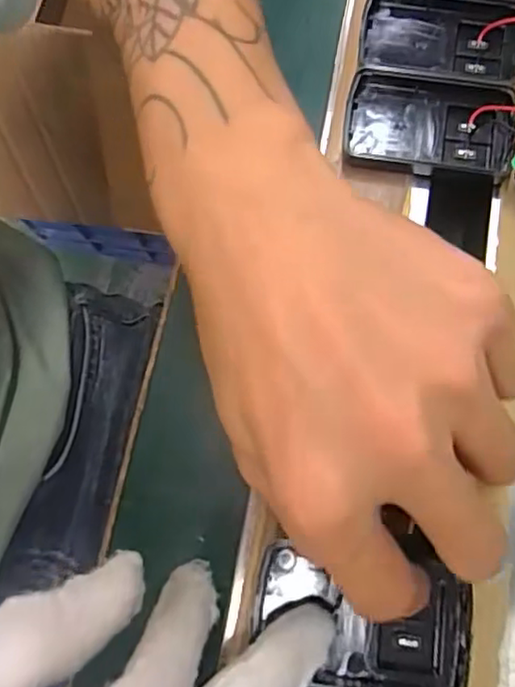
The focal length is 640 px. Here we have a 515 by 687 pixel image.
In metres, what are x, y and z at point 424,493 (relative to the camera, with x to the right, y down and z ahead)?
(0.041, 0.035, 0.156)

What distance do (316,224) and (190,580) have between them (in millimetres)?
123

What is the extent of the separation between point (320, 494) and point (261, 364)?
34mm

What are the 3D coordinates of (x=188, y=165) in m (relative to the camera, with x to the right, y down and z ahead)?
(-0.019, -0.052, 0.180)

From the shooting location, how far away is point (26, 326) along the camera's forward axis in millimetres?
416

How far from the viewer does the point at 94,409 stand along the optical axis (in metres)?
0.455

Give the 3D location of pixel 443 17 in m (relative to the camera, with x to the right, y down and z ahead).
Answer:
(0.084, -0.147, 0.264)

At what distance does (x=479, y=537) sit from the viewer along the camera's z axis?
168 mm

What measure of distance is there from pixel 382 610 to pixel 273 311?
87 millimetres

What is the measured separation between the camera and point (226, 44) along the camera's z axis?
0.650 ft

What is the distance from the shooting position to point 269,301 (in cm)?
16.3

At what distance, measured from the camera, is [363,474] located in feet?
0.498

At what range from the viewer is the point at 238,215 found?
171mm

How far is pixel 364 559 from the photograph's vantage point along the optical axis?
16.4 cm

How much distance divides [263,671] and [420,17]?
259mm

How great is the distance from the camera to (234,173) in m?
0.173
